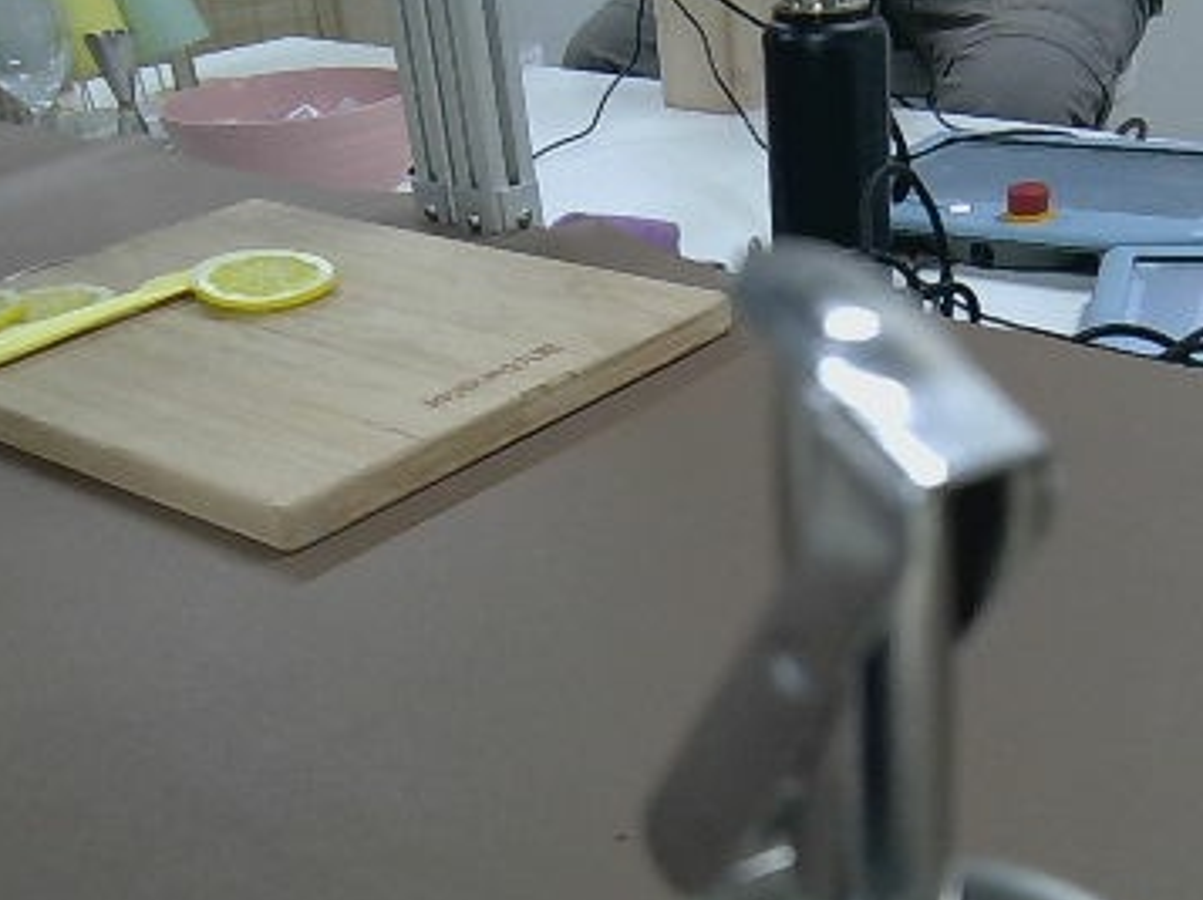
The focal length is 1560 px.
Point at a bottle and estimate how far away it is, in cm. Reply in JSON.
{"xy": [823, 42], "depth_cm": 83.9}
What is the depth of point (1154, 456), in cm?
54.1
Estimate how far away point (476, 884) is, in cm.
36.5
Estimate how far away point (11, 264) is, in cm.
81.7
